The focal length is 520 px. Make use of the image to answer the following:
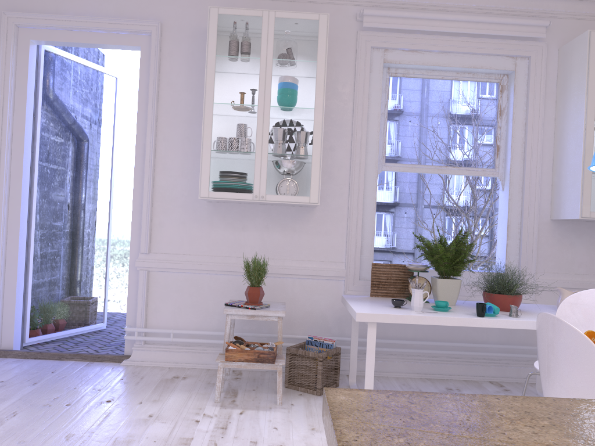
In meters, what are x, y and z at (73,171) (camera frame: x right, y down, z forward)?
(-1.93, -0.45, 4.44)

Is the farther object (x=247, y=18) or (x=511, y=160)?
(x=511, y=160)

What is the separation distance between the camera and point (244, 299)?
3.88 metres

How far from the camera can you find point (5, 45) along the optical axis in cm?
381

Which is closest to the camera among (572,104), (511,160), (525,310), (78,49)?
(525,310)

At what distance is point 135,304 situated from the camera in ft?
12.8

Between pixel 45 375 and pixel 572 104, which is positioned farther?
pixel 572 104

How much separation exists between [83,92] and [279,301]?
8.29ft

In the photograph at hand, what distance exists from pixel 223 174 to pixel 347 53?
1.36 meters

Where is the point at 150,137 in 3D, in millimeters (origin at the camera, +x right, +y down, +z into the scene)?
(-1099, -640, 3846)

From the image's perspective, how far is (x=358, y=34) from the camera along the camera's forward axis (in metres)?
3.89

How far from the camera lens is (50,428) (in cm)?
260

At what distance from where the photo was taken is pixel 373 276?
360 cm

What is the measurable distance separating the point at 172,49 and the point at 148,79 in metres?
0.29

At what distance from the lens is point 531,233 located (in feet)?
12.9

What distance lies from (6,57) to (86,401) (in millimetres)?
2581

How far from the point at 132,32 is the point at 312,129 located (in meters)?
1.61

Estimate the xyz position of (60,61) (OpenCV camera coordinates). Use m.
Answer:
(-1.96, -1.34, 4.27)

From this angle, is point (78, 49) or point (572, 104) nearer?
point (572, 104)

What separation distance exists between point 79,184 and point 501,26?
3674mm

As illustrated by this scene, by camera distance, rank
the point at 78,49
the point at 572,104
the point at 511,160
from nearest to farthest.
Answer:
the point at 572,104
the point at 511,160
the point at 78,49

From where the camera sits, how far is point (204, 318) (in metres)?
3.87

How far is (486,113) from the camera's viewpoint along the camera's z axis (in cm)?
408
